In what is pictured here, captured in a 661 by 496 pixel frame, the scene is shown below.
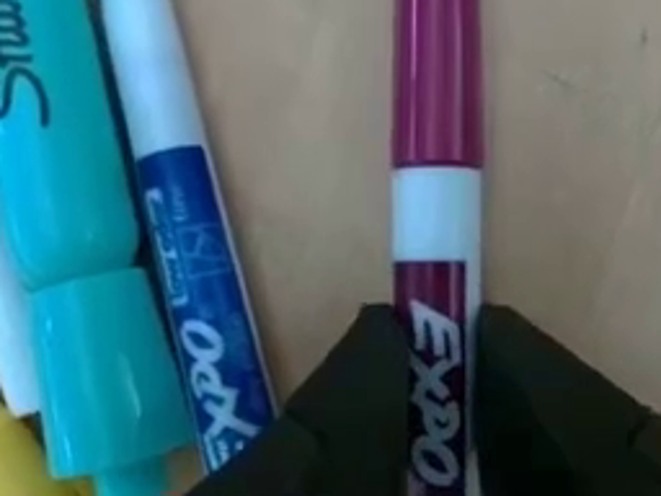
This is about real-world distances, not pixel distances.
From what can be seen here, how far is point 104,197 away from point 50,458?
3.3 cm

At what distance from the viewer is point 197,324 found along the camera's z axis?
0.350 feet

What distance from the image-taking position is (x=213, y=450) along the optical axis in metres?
0.107

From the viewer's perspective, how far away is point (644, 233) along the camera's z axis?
110mm

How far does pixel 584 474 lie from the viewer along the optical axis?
65 millimetres

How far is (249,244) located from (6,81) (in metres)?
0.038

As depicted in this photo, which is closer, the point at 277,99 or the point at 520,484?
the point at 520,484

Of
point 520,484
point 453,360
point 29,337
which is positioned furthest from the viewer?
point 29,337

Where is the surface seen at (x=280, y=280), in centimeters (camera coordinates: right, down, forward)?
(-0.7, 0.4, 11.5)

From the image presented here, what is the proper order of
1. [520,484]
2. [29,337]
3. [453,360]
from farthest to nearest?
[29,337] > [453,360] > [520,484]

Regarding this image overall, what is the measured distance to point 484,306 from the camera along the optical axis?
102mm

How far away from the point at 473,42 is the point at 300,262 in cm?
3.7

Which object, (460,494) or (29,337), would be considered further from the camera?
(29,337)

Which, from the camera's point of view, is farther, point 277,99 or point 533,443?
point 277,99

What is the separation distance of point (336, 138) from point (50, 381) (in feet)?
0.159

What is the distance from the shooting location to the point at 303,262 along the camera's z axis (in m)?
0.115

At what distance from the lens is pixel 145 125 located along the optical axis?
4.30 inches

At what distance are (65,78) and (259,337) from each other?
4.2 cm

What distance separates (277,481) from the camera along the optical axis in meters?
0.062

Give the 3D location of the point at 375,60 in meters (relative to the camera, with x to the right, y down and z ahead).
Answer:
(0.006, -0.026, 0.113)

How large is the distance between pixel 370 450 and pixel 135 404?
0.149 feet

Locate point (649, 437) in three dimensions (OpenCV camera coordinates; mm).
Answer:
(26, 16, 70)

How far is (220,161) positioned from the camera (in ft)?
0.378
